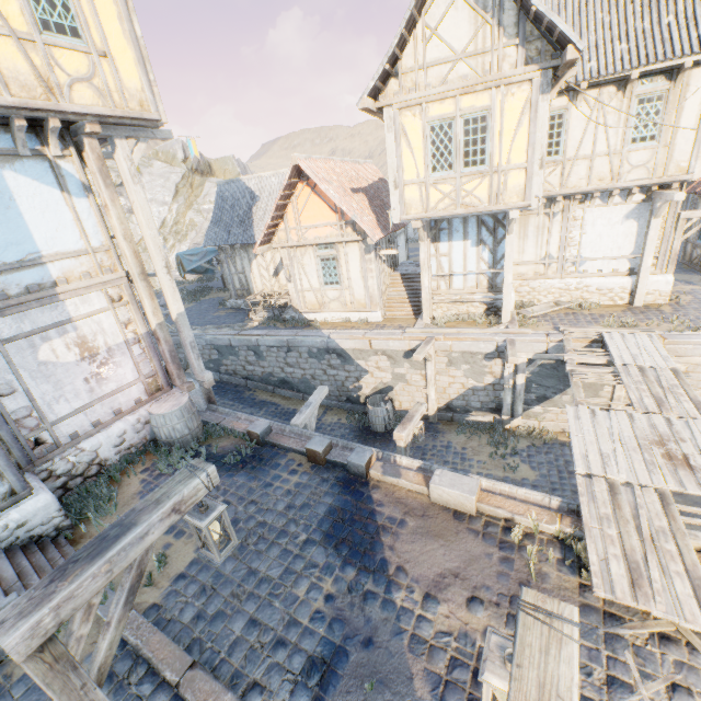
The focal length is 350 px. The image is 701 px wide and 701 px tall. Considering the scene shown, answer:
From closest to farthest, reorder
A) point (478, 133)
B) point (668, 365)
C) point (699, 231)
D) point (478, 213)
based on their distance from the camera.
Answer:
1. point (668, 365)
2. point (478, 133)
3. point (478, 213)
4. point (699, 231)

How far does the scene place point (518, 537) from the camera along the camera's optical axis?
5203mm

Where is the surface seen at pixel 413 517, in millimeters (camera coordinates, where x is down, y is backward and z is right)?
(2770, -5812, 1044)

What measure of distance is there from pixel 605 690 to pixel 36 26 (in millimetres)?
12005

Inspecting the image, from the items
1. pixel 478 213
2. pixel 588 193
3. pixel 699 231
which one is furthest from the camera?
pixel 699 231

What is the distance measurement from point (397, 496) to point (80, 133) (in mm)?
9180

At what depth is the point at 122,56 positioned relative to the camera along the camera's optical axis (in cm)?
691

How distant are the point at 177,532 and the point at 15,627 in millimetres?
4578

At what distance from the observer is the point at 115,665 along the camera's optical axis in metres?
4.43

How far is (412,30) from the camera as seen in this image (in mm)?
8648

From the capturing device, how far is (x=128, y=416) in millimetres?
8156

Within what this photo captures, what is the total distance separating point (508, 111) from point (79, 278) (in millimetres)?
10682

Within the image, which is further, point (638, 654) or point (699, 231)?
point (699, 231)

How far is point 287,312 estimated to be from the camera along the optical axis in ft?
52.5

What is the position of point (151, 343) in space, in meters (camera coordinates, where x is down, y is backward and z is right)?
(-0.17, -8.55, -4.85)

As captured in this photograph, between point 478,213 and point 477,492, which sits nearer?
point 477,492

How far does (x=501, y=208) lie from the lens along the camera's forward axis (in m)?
9.73

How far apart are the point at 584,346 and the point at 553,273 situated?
4.05 meters

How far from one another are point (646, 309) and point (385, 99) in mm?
11037

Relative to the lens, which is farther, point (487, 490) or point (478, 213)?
point (478, 213)

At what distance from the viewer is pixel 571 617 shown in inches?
67.2

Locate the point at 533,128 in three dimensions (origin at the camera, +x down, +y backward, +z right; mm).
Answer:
(-5542, -8758, 4584)

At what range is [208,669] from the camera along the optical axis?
14.0 feet
